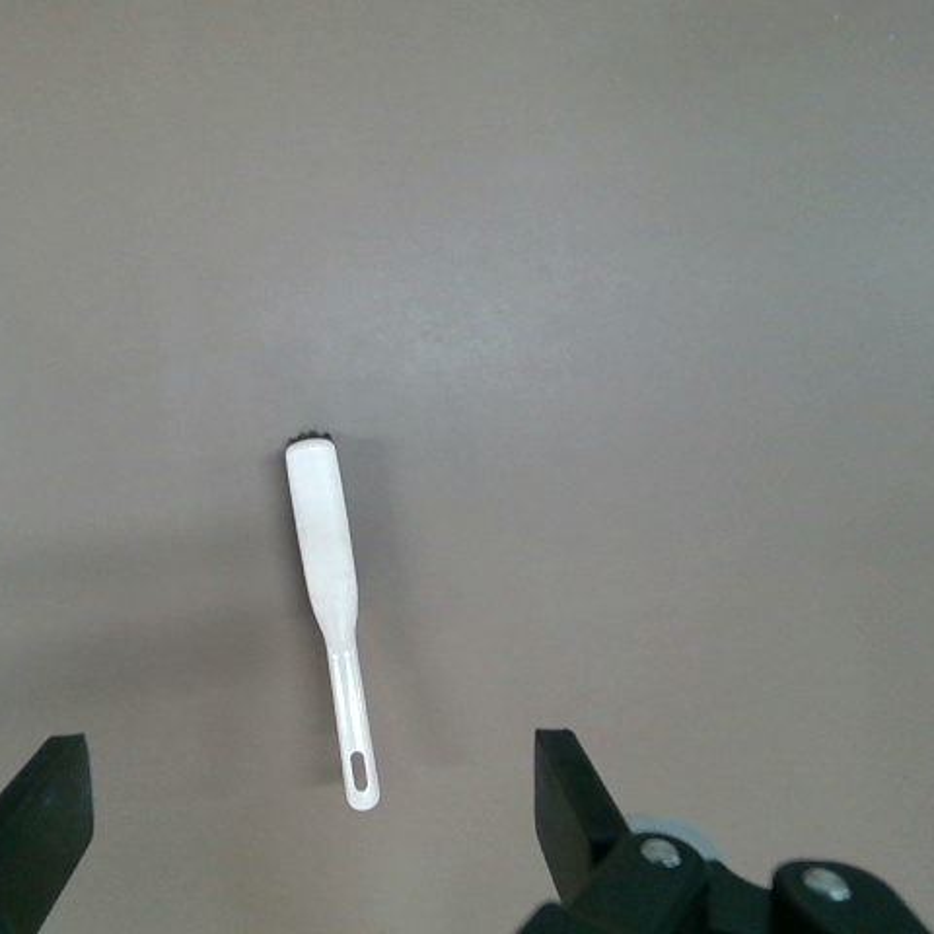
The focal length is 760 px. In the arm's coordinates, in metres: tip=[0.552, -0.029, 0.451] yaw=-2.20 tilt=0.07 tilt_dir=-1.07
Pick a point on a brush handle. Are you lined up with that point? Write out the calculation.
Brush handle: pixel (343, 662)
Going straight down, the gripper lands at: (328, 517)
Error right in the image ≈ 0.009 m
Error up in the image ≈ -0.115 m
Image right, in the arm's axes = (cos(yaw), sin(yaw)) = (cos(-2.20), sin(-2.20)) = (-0.589, -0.808)
Image up, in the arm's axes = (-sin(yaw), cos(yaw)) = (0.808, -0.589)
Move = error right × image right + error up × image up = 0.009 × (-0.589, -0.808) + (-0.115) × (0.808, -0.589) = (-0.098, 0.060) m
Target = tip + move = (0.552, -0.029) + (-0.098, 0.060) = (0.454, 0.031) m
Length of the move = √((-0.098)² + 0.060²) = 0.115 m
Lined up (within 0.02 m)? 0.115 ≥ 0.02, so no
